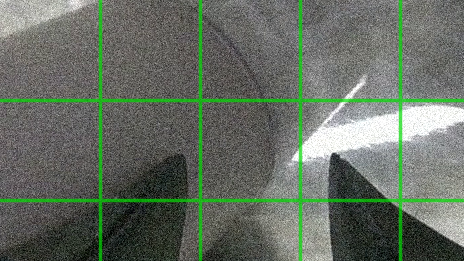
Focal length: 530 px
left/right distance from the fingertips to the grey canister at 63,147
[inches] Roughly 1.9 inches left.
